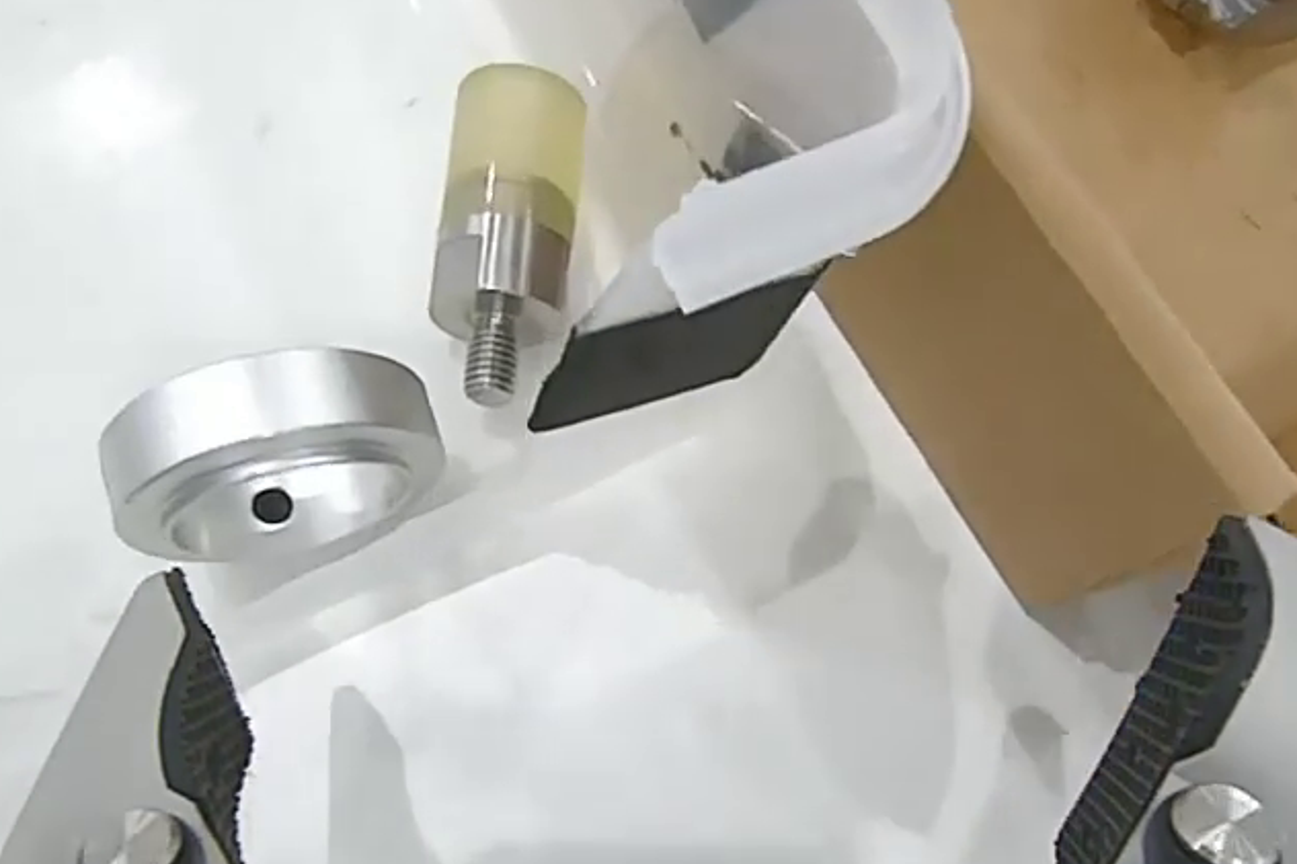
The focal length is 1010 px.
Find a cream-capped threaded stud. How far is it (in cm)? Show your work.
Pixel: (505, 195)
Edges: (491, 406), (520, 64)
Size in the image = √((520 - 491)² + (406 - 64)²) = 343 px
Real size ≈ 6.3 cm
Depth = focal length × real size / size in the image = 1010 × 6.3 / 343 = 18.6 cm
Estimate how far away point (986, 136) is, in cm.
13.2
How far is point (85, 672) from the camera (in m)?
0.171
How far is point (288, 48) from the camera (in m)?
0.204
